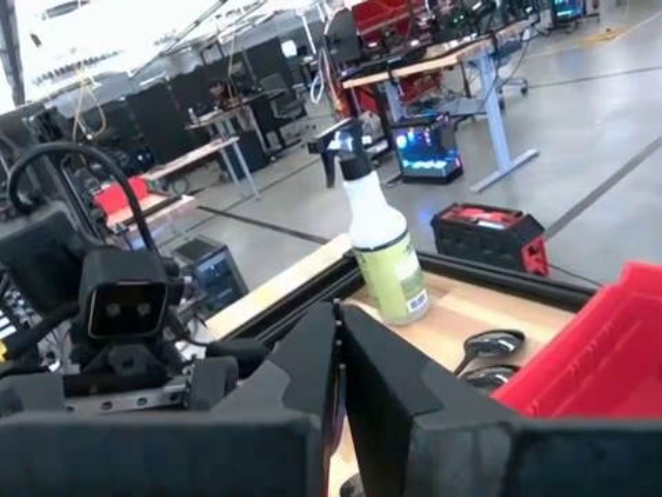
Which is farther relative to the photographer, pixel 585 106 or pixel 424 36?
pixel 585 106

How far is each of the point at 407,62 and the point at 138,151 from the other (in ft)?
10.29

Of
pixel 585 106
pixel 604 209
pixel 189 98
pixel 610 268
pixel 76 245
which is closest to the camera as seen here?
pixel 76 245

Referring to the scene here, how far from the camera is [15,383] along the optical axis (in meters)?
0.21

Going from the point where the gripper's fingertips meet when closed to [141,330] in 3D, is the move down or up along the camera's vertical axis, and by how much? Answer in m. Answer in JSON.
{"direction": "down", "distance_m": 0.032}

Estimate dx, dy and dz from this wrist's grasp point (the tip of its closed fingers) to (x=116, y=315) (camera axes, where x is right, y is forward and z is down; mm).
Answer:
(-127, 144, 21)

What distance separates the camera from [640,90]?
3.77m

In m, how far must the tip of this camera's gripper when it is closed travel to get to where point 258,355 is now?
0.21

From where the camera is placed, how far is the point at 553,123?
3.83 meters

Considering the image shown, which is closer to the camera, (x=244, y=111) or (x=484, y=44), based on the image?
(x=484, y=44)

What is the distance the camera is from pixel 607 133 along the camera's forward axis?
3.30 meters

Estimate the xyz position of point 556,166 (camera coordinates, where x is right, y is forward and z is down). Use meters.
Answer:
(1.506, 3.127, -0.552)

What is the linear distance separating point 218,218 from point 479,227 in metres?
3.00

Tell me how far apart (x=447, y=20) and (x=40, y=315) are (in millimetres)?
3453

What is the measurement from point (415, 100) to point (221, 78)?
97.32 inches

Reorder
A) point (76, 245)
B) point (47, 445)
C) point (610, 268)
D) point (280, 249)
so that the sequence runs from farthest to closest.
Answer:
point (280, 249) → point (610, 268) → point (76, 245) → point (47, 445)

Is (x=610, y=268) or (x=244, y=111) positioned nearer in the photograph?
(x=610, y=268)

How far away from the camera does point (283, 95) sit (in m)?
5.33

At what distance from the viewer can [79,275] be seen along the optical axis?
294 millimetres

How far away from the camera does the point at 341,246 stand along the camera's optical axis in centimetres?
79.4

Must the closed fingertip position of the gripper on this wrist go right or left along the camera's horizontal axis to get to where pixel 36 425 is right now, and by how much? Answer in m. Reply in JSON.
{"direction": "left", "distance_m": 0.024}

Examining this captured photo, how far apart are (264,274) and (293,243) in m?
0.39

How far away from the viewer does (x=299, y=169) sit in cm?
497.5

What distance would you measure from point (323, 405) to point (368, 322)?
1.33 inches

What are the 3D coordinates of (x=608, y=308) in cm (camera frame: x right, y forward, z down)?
(20.2, 34.3, 4.4)

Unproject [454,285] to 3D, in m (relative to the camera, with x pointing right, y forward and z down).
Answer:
(0.157, 0.593, 0.047)

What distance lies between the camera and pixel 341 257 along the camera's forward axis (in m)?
0.73
